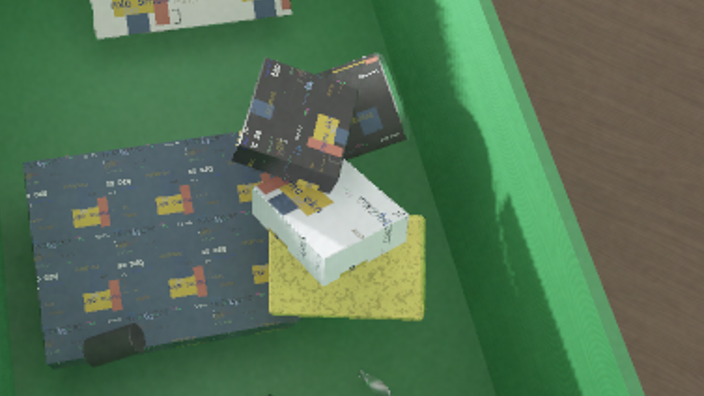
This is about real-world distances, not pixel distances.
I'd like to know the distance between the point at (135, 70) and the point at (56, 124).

~9.1cm.

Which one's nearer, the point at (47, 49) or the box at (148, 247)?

The box at (148, 247).

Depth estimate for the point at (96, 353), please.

~70.8cm.

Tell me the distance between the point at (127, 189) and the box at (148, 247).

~4.9cm.

